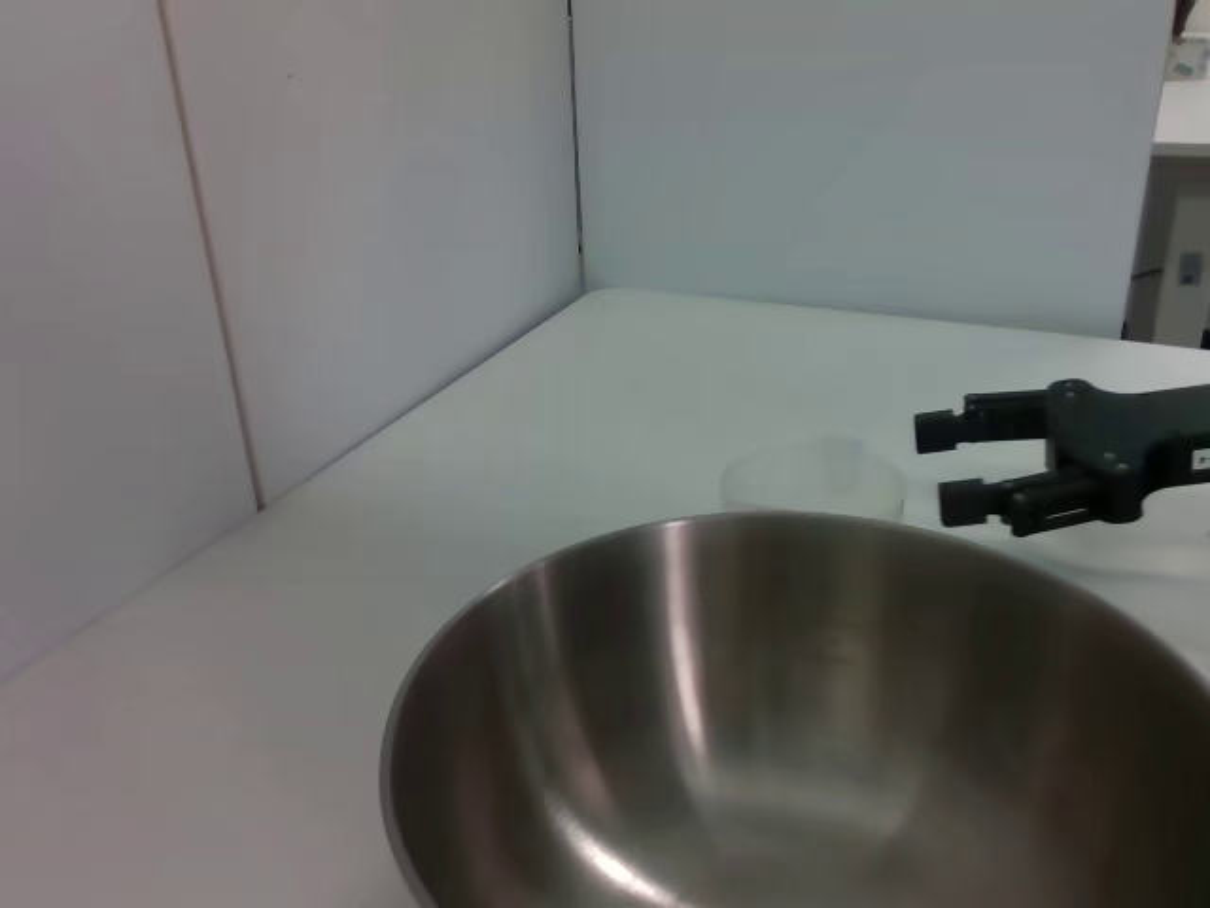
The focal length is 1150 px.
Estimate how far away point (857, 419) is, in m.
0.680
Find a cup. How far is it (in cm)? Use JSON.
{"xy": [813, 483], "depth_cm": 60.7}
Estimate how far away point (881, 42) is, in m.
0.745
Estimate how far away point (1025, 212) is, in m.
0.757
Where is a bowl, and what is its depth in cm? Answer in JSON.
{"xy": [795, 719], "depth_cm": 40.8}
